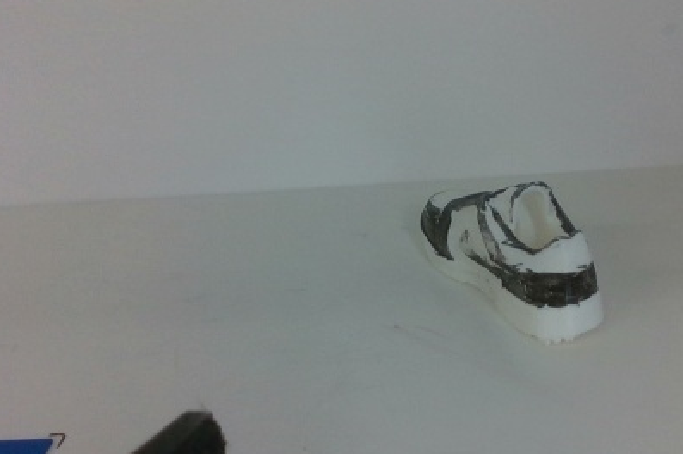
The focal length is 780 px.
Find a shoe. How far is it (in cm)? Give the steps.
Position in the image: (508, 246)
Edges: (497, 190), (523, 331)
Apparent size = sqrt((523 - 497)^2 + (331 - 190)^2) = 143 px
Physical size ≈ 8.4 cm
Distance from the camera = focal length * physical size / apparent size = 780 * 8.4 / 143 = 45.8 cm
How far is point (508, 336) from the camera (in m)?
0.448
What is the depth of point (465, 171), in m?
0.653
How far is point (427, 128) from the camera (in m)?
0.633
